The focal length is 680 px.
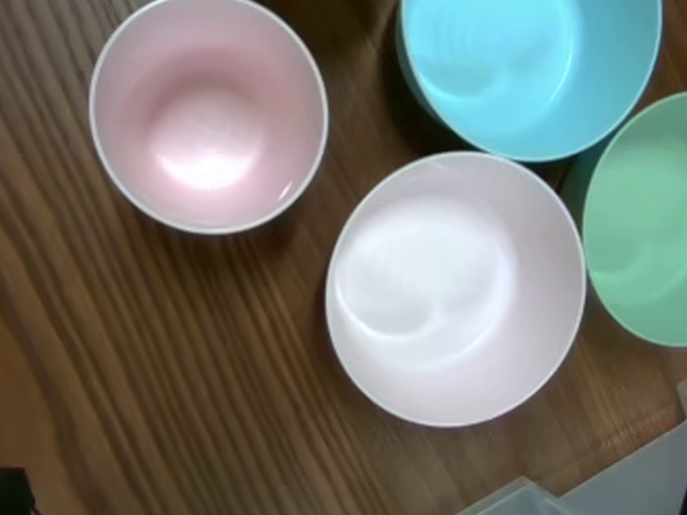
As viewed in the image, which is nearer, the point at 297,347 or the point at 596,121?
the point at 596,121

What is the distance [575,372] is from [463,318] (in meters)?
0.075

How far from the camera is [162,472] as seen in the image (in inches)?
12.45

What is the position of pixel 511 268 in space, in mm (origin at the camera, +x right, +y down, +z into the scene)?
(82, 6, 328)

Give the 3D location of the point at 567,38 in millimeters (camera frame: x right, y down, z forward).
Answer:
(110, -107, 326)

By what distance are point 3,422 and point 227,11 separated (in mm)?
203

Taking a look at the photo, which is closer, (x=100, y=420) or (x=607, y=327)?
(x=100, y=420)

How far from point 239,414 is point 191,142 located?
128 mm

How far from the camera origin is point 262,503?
12.95 inches

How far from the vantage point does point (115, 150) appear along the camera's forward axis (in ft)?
0.786

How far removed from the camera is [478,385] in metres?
0.313

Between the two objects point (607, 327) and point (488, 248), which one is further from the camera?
point (607, 327)

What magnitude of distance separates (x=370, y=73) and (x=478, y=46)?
2.14 inches

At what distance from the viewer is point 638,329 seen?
32.8 centimetres

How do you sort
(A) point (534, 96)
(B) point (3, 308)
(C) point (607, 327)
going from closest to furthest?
(B) point (3, 308) < (A) point (534, 96) < (C) point (607, 327)

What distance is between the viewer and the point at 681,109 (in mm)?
316

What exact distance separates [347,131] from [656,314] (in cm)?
18.6

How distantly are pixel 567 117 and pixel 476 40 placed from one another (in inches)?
2.22

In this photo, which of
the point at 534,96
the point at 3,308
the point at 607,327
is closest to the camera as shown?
the point at 3,308

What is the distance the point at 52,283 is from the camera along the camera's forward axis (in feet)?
0.967

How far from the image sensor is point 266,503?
0.329 metres

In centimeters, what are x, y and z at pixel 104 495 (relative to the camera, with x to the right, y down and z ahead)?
(-11.0, 11.0, 31.2)

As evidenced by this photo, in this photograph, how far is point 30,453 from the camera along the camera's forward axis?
302 millimetres
